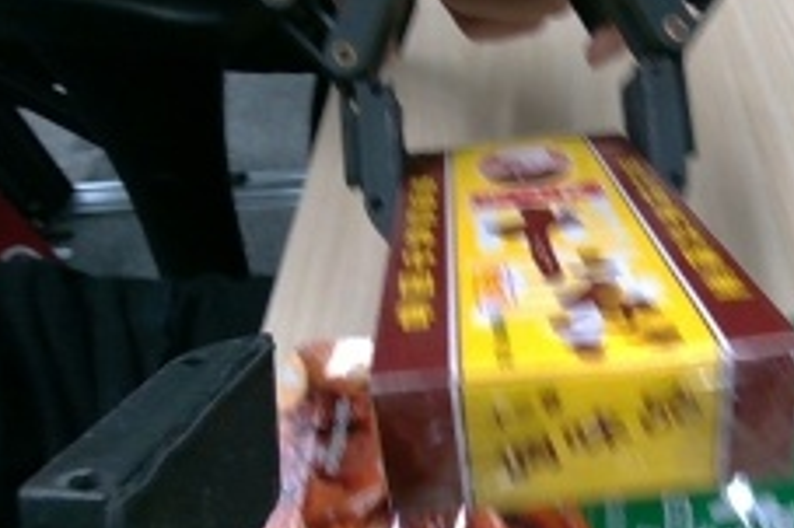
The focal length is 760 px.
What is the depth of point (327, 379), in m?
0.247
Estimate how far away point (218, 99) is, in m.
0.448
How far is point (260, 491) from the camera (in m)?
0.088
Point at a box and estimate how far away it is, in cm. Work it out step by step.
Location: (589, 361)
Edges: (379, 321), (785, 321)
Size in the image = 785 - 379 = 406 px
Real size ≈ 6.5 cm
Depth = focal length * real size / size in the image = 760 * 6.5 / 406 = 12.2 cm
